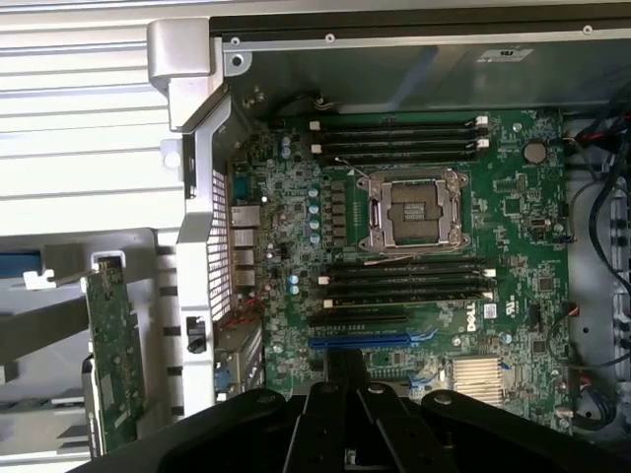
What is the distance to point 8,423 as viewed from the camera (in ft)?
1.217

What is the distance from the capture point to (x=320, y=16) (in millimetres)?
203

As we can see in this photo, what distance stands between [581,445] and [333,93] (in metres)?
0.275

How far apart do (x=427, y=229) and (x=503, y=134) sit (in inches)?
4.40

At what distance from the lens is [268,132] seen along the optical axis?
13.94 inches

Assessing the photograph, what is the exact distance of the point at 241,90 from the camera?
260 mm

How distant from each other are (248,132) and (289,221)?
9.2cm

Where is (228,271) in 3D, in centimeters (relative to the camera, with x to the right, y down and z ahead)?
(-7.1, 2.5, 31.3)

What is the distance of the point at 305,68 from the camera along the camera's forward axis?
23.9 cm

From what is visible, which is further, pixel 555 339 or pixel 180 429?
pixel 555 339

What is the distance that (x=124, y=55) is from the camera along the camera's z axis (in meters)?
0.372

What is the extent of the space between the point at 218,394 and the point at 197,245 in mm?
83

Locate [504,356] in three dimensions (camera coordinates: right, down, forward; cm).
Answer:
(17.5, 10.7, 35.9)

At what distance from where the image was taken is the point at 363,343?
0.351m

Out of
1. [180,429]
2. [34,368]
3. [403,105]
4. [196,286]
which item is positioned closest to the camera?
[180,429]

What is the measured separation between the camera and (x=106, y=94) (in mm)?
373

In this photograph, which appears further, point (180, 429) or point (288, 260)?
point (288, 260)

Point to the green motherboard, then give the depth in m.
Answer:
[513,197], 0.355 m
